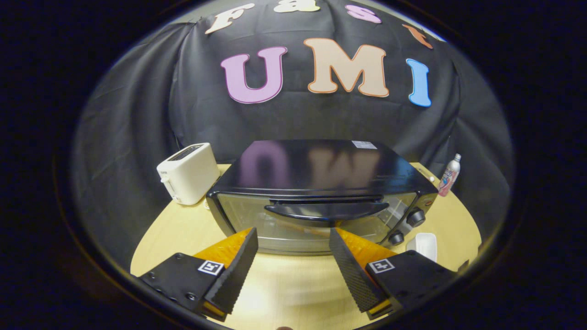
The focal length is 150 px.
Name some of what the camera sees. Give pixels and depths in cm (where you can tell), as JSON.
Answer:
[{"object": "black toaster oven", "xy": [321, 169], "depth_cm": 21.1}, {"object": "small white dish", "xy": [424, 245]}, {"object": "white pop-up toaster", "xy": [187, 173], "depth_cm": 35.5}, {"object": "light wooden table", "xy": [288, 283]}, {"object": "slim metal spray can", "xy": [450, 174]}]

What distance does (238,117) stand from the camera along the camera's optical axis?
59.3cm

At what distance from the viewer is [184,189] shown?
34.8cm

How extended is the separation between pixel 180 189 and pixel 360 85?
77.7 centimetres

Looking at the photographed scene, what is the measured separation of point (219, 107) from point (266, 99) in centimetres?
22.8

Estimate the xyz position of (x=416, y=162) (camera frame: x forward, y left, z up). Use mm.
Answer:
(679, -706, 58)

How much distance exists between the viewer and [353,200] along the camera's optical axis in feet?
0.529

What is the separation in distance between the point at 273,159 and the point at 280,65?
510 mm

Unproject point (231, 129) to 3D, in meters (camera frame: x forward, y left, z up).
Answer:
(0.626, 0.300, 0.221)

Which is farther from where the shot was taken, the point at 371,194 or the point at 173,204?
the point at 173,204

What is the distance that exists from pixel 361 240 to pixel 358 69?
669 mm

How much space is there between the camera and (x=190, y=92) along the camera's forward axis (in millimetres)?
504

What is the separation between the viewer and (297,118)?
590 mm

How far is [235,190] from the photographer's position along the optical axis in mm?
167

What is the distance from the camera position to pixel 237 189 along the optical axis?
0.553 feet

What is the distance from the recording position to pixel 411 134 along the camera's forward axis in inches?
23.13

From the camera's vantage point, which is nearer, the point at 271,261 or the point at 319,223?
the point at 319,223

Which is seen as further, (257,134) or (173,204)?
(257,134)
